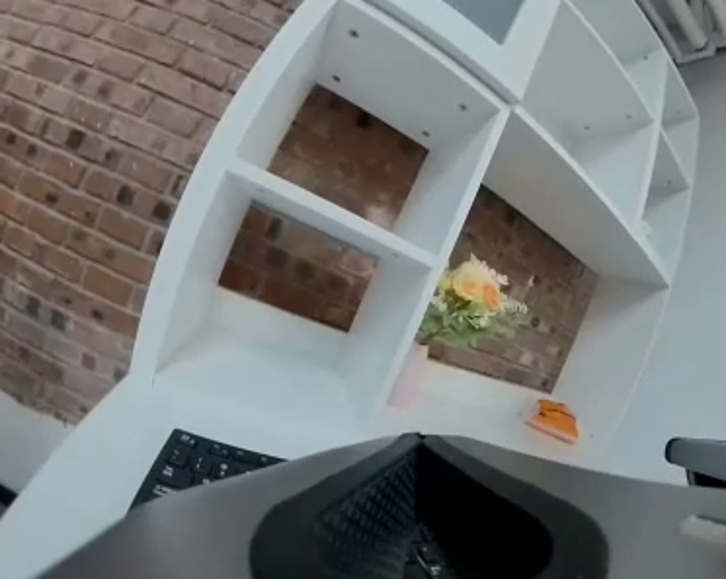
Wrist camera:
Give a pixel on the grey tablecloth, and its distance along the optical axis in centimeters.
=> The camera can't see the grey tablecloth from here.
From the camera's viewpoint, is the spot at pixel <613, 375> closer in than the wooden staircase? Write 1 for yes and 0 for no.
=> I can't see the wooden staircase here.
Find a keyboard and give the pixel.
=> <198, 470>
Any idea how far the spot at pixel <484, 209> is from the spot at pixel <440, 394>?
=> approximately 49.4 cm
